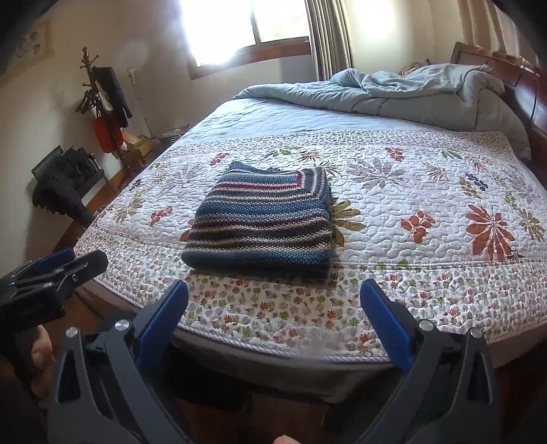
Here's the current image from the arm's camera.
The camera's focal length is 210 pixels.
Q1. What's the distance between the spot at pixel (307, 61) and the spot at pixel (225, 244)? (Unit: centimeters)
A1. Approx. 206.2 cm

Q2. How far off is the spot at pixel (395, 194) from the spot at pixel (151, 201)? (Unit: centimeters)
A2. Approx. 69.2 cm

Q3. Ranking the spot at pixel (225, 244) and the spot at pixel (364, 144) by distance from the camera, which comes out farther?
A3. The spot at pixel (364, 144)

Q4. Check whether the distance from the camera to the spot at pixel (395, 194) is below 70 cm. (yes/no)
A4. Yes

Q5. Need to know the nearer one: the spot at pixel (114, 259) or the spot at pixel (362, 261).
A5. The spot at pixel (362, 261)

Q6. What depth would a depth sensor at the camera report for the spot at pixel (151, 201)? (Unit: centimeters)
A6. Approx. 58.1 cm

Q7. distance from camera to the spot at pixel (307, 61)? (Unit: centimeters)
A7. Approx. 156.8 cm

